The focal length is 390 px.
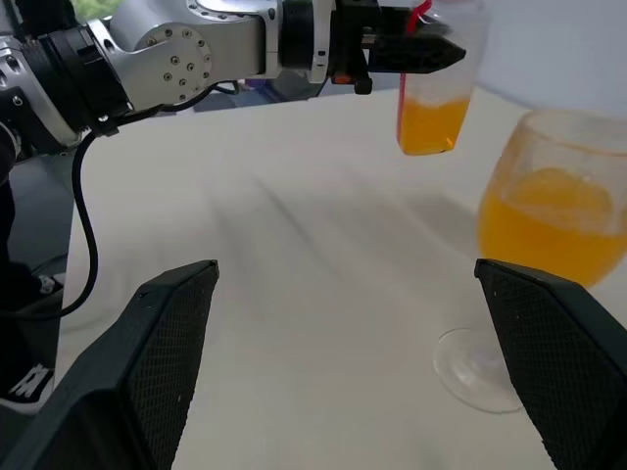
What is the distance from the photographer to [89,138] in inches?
10.03

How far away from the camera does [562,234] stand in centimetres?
18.4

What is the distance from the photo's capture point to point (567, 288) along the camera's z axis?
0.075 m

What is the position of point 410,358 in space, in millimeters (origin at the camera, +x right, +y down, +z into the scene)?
(71, 85, 265)

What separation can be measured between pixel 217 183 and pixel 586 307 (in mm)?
421

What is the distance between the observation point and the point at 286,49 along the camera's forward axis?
26.1 cm

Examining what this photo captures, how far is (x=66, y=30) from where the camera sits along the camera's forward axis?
0.220 m

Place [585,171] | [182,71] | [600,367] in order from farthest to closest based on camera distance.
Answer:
[182,71] → [585,171] → [600,367]

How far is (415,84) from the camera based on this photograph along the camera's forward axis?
0.275m

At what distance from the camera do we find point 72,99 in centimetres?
22.6

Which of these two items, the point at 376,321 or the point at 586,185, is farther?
the point at 376,321

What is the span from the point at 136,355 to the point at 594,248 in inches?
8.11

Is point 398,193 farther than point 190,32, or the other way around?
point 398,193

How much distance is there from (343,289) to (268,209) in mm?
138

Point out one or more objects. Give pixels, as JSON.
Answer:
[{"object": "little orange drink", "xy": [431, 126]}]

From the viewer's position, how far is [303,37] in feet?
0.833

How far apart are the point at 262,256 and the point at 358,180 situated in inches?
6.68

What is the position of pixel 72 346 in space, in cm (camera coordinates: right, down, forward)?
(-16.9, 7.9, 27.2)
